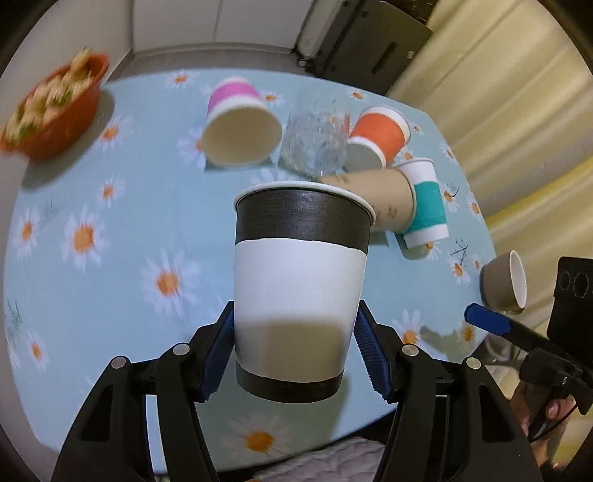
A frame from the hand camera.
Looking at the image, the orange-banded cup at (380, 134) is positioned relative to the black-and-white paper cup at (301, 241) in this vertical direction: up.
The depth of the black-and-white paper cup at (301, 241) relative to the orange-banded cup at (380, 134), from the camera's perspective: closer.
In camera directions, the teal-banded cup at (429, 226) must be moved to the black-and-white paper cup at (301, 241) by 0.138 m left, 0.020 m down and 0.128 m back.
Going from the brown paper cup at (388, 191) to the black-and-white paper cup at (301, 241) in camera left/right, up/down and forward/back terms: 0.080 m left, 0.048 m down and 0.103 m back.
